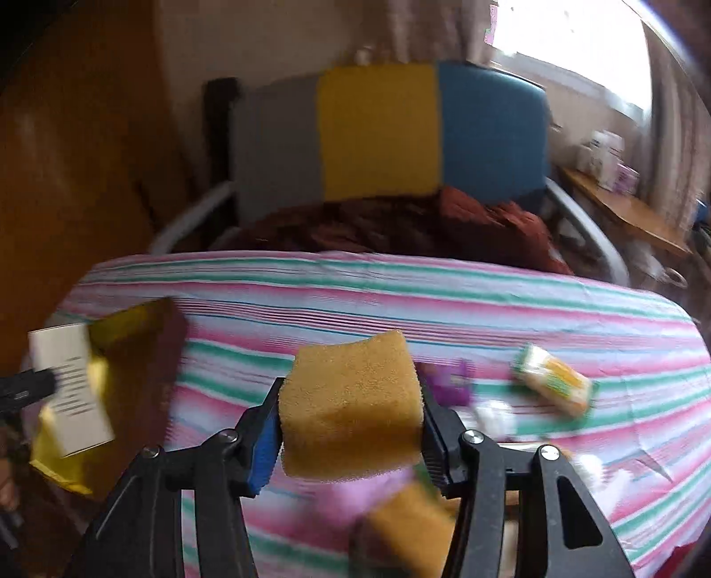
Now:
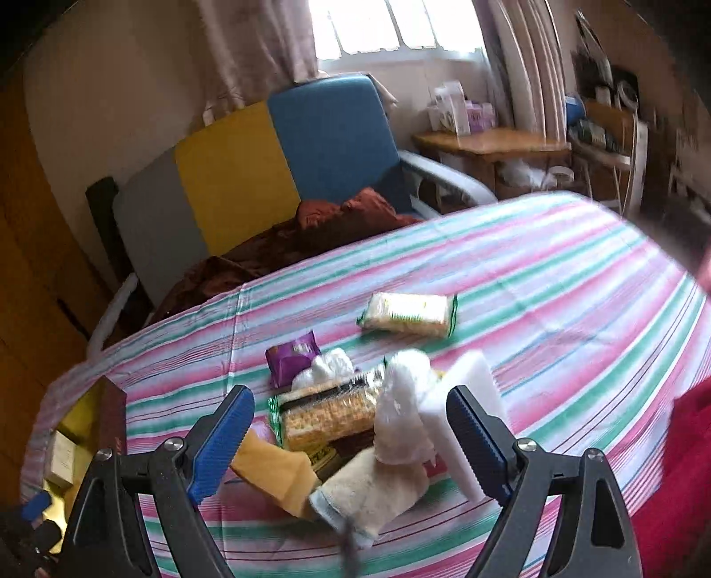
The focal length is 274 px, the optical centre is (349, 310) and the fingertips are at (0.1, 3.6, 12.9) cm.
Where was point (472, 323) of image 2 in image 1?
[596, 415]
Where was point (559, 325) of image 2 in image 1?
[648, 446]
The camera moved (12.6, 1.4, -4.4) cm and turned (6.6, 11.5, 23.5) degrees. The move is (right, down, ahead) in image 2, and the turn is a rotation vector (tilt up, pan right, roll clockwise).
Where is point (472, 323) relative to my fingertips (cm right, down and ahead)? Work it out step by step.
In image 1: (596, 415)
Lens distortion: too large to triangulate
Depth by eye: about 27.9 cm
Right of the camera: about 13.5 cm
Down from the camera: about 1.5 cm
From the fingertips = (right, down, depth) - fingertips = (13.5, 1.5, 27.9) - (0.1, 3.6, 12.9) = (13.4, -2.1, 15.0) cm
Would closing now pinch that exact spot? no
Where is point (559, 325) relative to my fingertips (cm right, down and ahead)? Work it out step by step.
In image 1: (648, 446)
Lens distortion: too large to triangulate
Depth by eye: about 23.7 cm
Right of the camera: about 23.3 cm
Down from the camera: about 1.7 cm
From the fingertips = (right, down, depth) - fingertips = (23.3, 1.7, 23.7) - (0.1, 3.6, 12.9) = (23.2, -1.9, 10.8) cm
Would closing now pinch that exact spot? no
